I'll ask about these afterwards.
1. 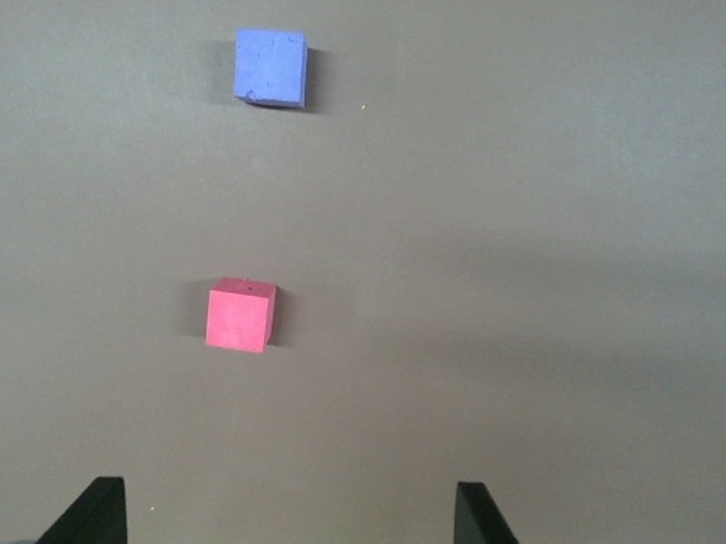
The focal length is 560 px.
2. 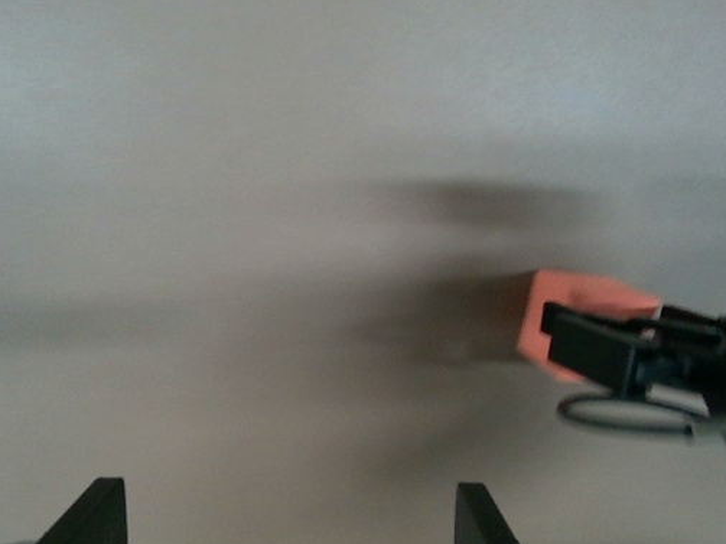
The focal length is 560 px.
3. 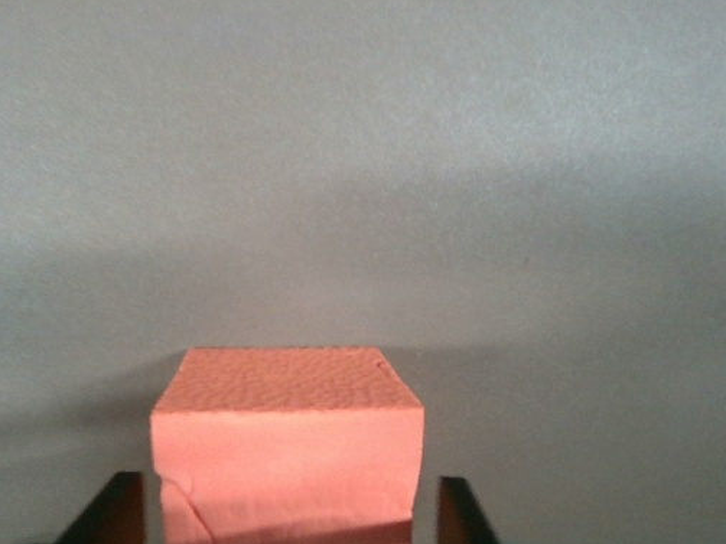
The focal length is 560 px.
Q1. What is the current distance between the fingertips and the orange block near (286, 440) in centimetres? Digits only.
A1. 5.5

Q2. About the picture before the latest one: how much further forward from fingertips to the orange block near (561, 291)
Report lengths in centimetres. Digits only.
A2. 23.3

